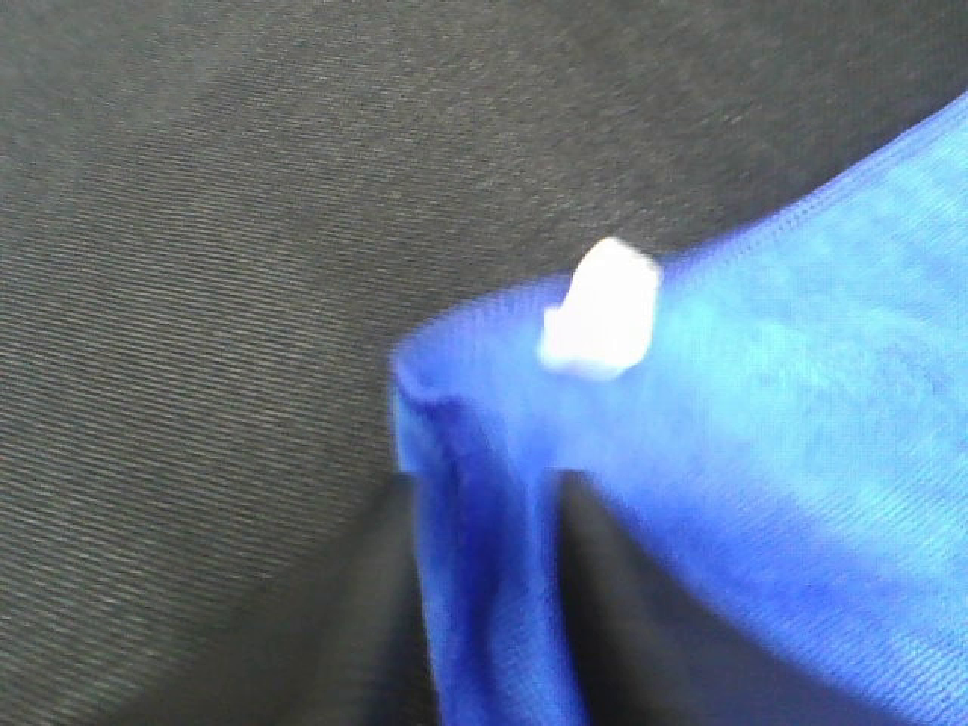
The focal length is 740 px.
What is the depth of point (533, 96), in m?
0.24
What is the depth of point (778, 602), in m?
0.14
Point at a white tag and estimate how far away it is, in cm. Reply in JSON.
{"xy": [604, 310], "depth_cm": 17.1}
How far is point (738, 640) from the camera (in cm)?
7.4
